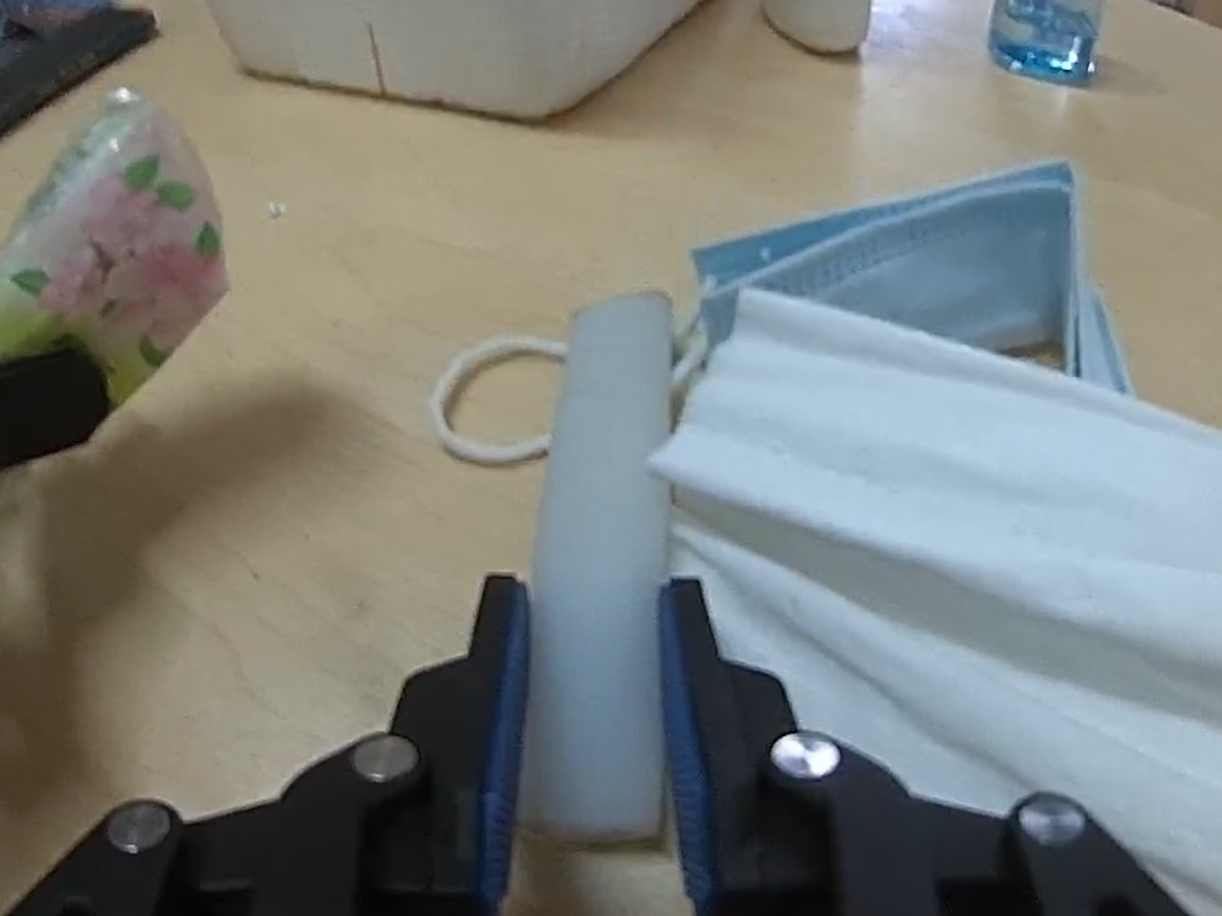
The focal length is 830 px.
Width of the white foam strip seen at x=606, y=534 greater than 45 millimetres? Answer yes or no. No
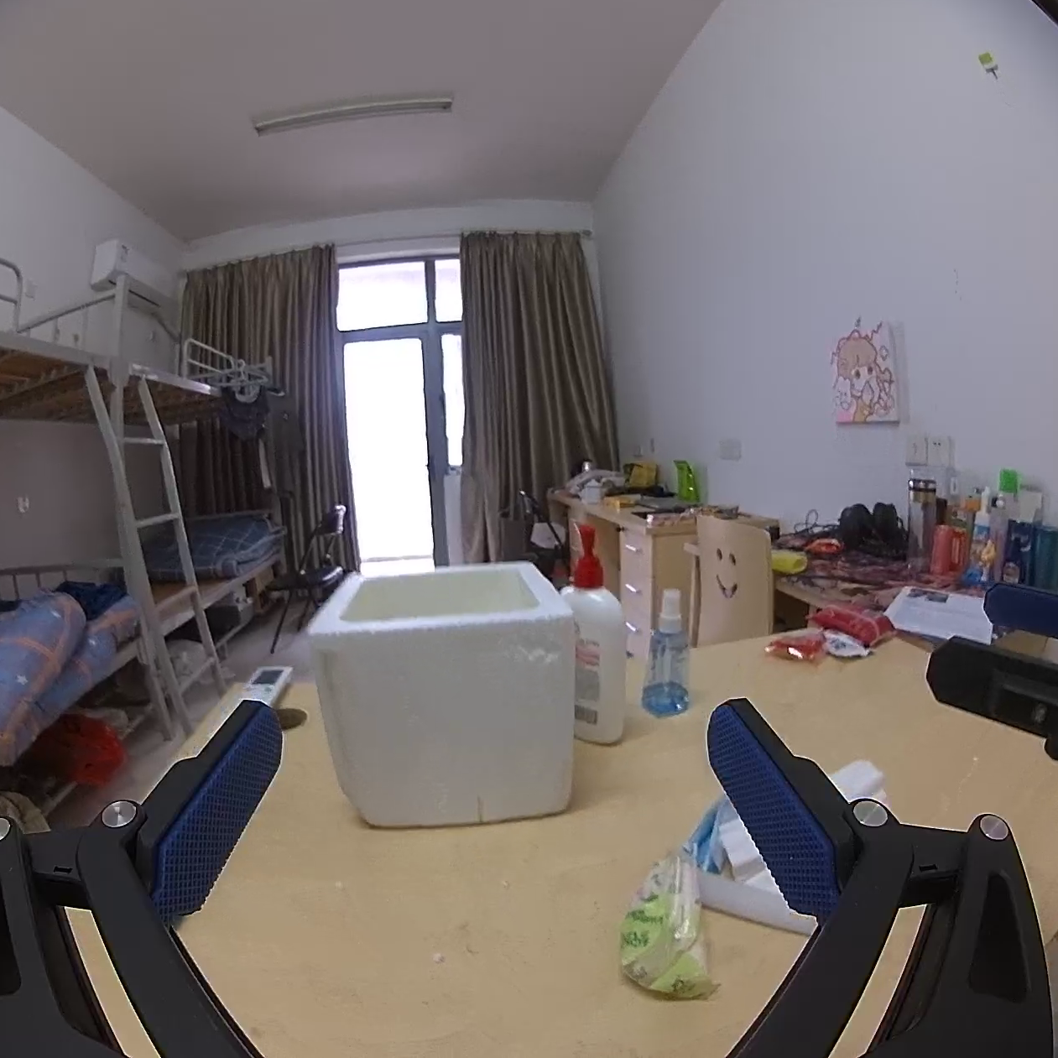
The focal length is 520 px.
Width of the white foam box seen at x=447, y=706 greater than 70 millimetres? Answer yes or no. Yes
